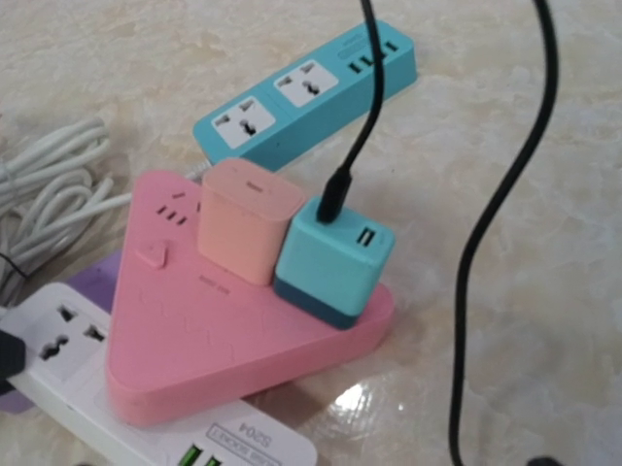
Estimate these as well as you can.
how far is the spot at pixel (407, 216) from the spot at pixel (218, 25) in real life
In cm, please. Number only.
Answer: 26.7
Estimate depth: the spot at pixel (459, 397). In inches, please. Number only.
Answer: 8.7
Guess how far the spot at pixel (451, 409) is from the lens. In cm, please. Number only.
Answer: 22.1
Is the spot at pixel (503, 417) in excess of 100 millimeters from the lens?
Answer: yes
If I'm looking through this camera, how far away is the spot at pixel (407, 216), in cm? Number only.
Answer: 28.9
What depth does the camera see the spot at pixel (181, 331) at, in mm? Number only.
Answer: 193
